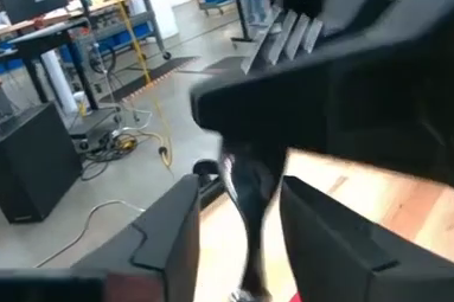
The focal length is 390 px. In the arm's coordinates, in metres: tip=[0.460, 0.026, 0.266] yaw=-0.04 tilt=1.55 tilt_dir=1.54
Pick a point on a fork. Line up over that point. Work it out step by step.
Fork: at (251, 209)
Going straight down, the gripper lands at: (241, 191)
Gap right in the picture ≈ 0.002 m
Gap up in the picture ≈ -0.001 m
Picture right, in the arm's axes = (cos(yaw), sin(yaw)) = (cos(-0.04), sin(-0.04)) = (0.999, -0.040)
Picture up, in the arm's axes = (-sin(yaw), cos(yaw)) = (0.040, 0.999)
Move = gap right · picture right + gap up · picture up = 0.002 · (0.999, -0.040) + (-0.001) · (0.040, 0.999) = (0.002, -0.001) m
Goal = tip + move = (0.460, 0.026) + (0.002, -0.001) = (0.462, 0.025) m
Length of the move = √(0.002² + (-0.001)²) = 0.002 m
Lined up before the move (within 0.02 m)? 0.002 < 0.02, so yes
